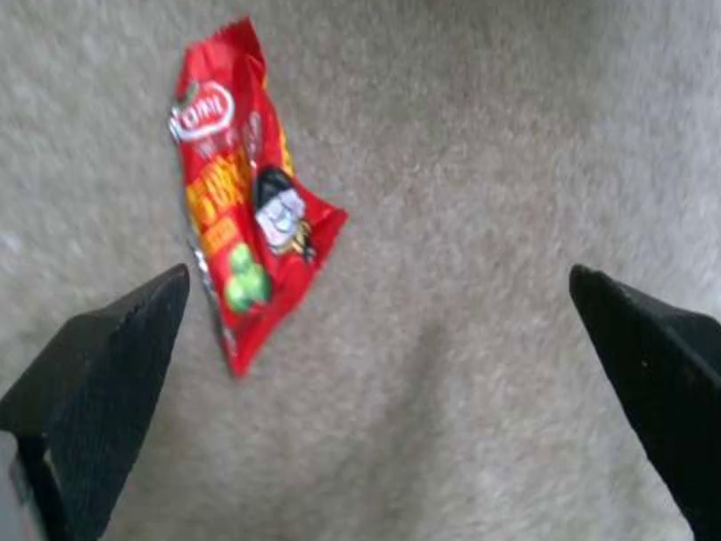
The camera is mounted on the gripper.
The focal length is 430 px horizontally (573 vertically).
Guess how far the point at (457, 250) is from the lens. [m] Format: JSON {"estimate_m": 0.178}
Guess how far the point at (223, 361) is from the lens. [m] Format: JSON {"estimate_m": 0.137}
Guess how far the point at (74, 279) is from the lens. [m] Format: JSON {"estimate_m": 0.123}
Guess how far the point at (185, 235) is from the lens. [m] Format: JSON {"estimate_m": 0.136}
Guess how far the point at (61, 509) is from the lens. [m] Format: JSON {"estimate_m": 0.066}
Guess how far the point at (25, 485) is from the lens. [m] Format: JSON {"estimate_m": 0.061}
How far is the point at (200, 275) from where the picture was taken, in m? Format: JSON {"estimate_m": 0.137}
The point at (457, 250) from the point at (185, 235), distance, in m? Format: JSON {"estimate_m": 0.104}
